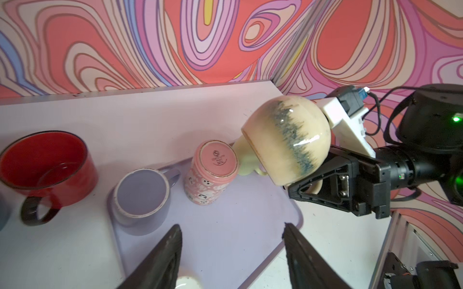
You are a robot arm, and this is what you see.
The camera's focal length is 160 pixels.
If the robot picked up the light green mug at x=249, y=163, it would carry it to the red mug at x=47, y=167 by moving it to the left in the frame.
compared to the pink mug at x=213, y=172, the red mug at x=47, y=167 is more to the left in this shot.
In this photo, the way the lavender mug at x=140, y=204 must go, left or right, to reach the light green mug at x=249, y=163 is right.
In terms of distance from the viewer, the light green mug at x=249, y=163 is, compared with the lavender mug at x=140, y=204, farther.
